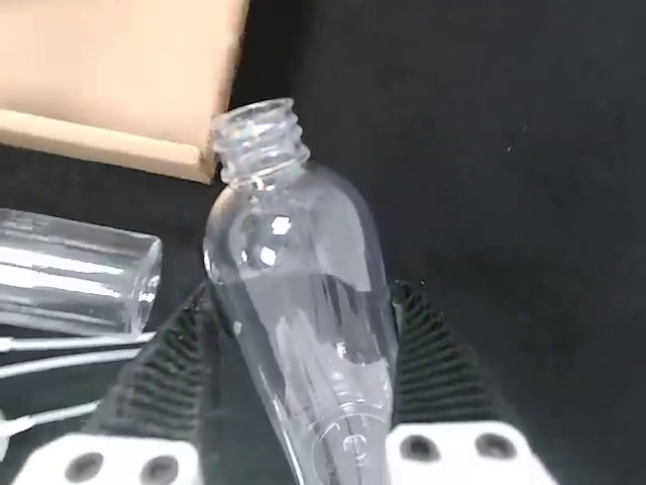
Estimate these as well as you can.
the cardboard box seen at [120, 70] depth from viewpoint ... 19.8 centimetres
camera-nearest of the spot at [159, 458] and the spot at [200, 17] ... The spot at [159, 458]
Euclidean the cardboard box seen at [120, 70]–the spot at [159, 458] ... 17.3 centimetres
